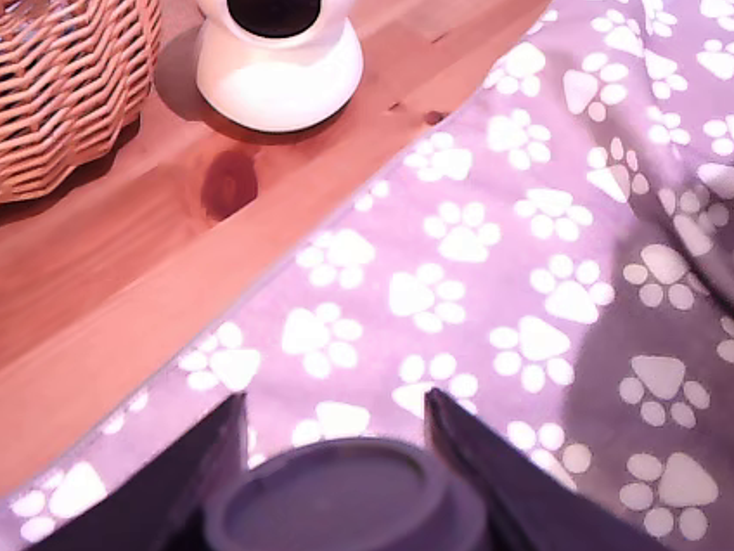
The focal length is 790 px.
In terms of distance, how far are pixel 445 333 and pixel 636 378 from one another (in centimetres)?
7.2

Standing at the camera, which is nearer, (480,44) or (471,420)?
(471,420)

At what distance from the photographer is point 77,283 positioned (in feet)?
1.05

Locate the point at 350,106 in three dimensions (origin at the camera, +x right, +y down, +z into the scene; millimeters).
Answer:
(-8, -85, 390)

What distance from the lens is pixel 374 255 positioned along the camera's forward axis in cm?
33.5

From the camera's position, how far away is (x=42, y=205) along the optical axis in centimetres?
34.0

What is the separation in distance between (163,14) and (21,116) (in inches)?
6.50

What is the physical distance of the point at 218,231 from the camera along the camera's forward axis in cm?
33.9

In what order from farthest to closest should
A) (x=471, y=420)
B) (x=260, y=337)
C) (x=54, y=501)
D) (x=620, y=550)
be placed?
1. (x=260, y=337)
2. (x=54, y=501)
3. (x=471, y=420)
4. (x=620, y=550)

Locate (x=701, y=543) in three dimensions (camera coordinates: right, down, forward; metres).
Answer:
(0.109, 0.088, 0.277)

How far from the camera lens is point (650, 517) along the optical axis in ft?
0.92

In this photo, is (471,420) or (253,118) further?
(253,118)

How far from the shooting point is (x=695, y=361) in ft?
1.05

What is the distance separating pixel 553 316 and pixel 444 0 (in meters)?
0.21

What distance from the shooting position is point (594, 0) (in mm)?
401

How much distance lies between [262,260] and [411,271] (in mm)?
63

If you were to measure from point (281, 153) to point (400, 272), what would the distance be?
8.7 cm

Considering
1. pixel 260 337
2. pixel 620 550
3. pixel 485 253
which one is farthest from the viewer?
pixel 485 253

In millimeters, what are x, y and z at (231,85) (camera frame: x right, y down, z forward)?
(-61, -86, 349)

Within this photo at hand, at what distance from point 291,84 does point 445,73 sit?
0.10m

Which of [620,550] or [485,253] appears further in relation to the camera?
[485,253]

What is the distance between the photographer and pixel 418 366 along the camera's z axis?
30.7cm

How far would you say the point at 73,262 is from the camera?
12.77 inches
